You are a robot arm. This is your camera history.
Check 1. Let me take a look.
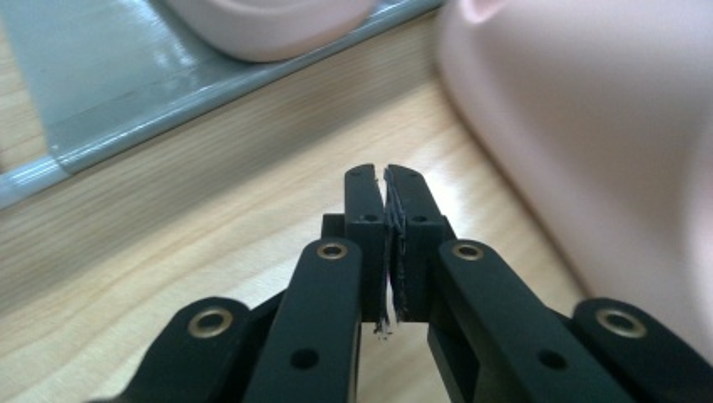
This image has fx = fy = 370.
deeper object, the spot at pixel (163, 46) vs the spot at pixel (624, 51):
the spot at pixel (163, 46)
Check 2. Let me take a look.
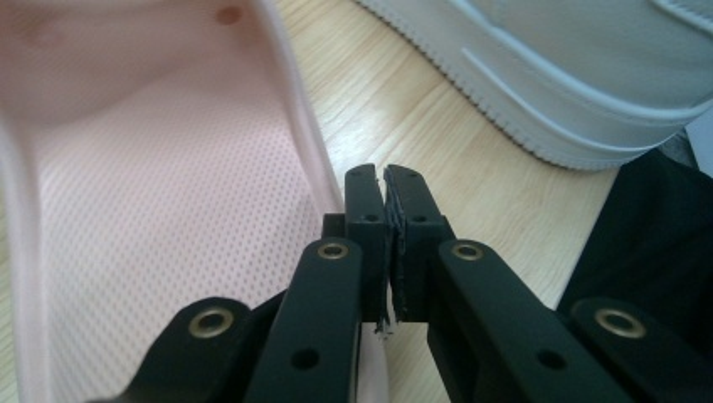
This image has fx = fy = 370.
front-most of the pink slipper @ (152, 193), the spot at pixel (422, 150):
the pink slipper @ (152, 193)
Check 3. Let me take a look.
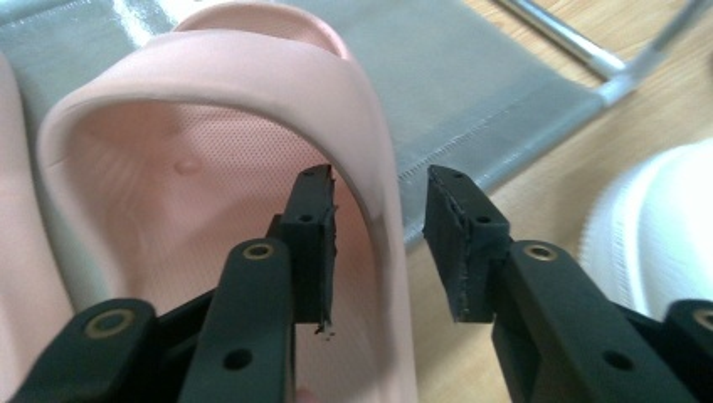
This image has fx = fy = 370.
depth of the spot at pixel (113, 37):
212 mm
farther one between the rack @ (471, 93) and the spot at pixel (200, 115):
the rack @ (471, 93)
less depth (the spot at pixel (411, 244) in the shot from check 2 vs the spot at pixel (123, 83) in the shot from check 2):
the spot at pixel (411, 244) in the shot from check 2
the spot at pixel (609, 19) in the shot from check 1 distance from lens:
109 mm
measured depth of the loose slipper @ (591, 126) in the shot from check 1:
113 mm
